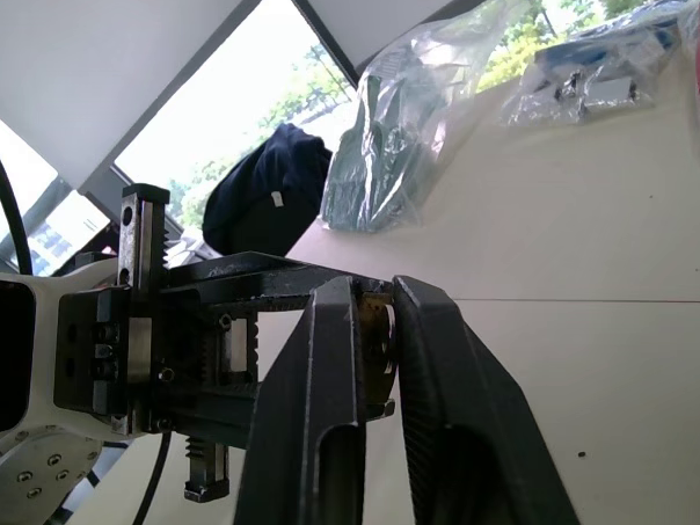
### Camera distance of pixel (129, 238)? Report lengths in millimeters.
Roughly 138 millimeters.

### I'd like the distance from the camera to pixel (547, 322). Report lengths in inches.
Depth: 10.7 inches.

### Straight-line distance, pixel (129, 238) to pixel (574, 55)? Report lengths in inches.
Around 17.7 inches.

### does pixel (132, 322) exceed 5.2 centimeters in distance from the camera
Yes

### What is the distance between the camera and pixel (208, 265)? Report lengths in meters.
Somewhere near 0.135 meters.

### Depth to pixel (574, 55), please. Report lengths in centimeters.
Maybe 43.5 centimeters.

